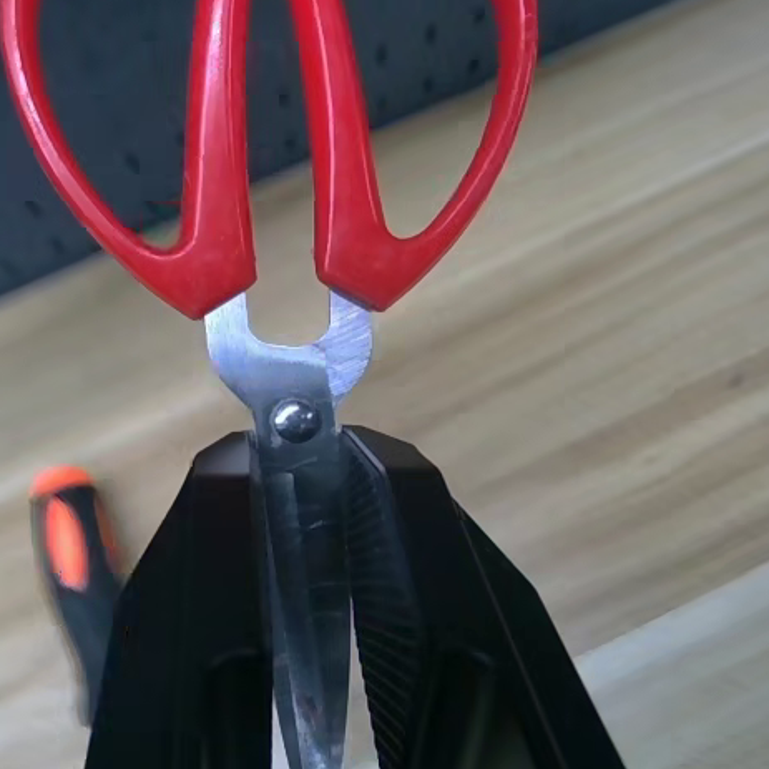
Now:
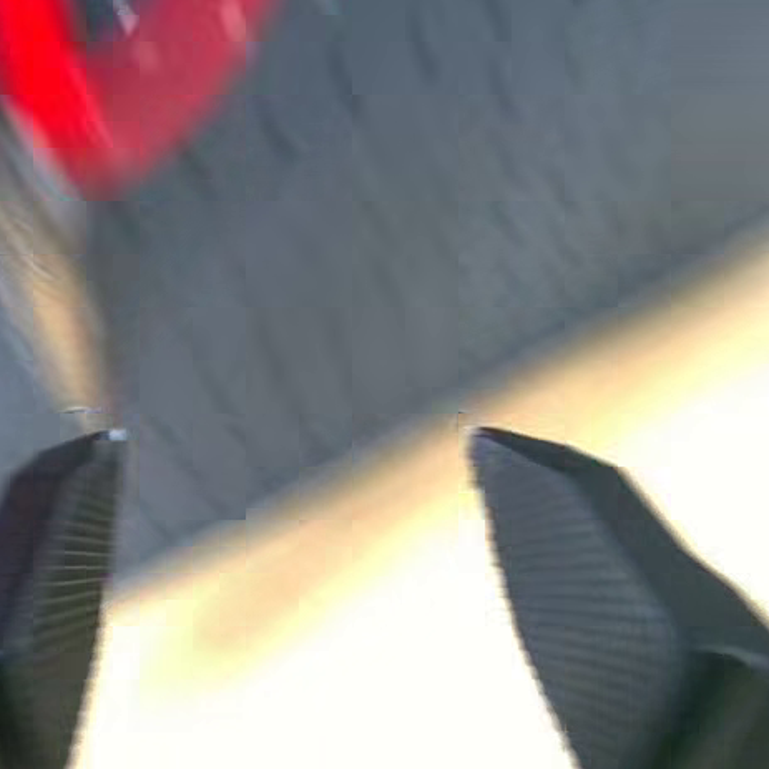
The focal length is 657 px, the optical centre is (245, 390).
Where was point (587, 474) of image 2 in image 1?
on the gripper
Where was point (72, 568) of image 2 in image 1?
on the gripper
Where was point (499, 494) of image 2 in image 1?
on the gripper
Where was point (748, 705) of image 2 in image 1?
on the gripper
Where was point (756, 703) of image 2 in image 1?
on the gripper
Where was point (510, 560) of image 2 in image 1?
on the gripper
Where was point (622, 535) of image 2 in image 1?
on the gripper
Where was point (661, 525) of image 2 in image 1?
on the gripper
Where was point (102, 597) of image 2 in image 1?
on the gripper
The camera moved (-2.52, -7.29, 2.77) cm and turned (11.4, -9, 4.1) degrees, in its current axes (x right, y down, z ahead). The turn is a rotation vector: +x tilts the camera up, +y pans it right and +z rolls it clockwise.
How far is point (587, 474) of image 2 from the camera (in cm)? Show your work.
In image 1: it moves with the camera, so can't triangulate
Depth by eye ~ 8.0 cm
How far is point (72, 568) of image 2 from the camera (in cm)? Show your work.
In image 1: it moves with the camera, so can't triangulate
Depth by eye ~ 7.3 cm
